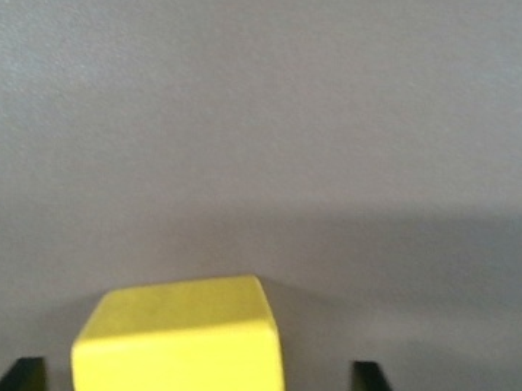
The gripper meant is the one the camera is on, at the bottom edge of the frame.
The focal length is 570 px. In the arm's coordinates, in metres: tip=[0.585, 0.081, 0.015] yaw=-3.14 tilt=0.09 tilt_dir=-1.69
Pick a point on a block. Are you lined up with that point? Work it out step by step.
Block: pixel (182, 384)
Going straight down, the gripper lands at: (204, 379)
Error right in the image ≈ -0.003 m
Error up in the image ≈ 0.011 m
Image right, in the arm's axes = (cos(yaw), sin(yaw)) = (cos(-3.14), sin(-3.14)) = (-1.000, -0.002)
Image up, in the arm's axes = (-sin(yaw), cos(yaw)) = (0.002, -1.000)
Move = error right × image right + error up × image up = -0.003 × (-1.000, -0.002) + 0.011 × (0.002, -1.000) = (0.003, -0.011) m
New position = tip + move = (0.585, 0.081) + (0.003, -0.011) = (0.588, 0.070) m
Distance to move = √(0.003² + (-0.011)²) = 0.011 m
Lined up (within 0.02 m)? 0.011 < 0.02, so yes
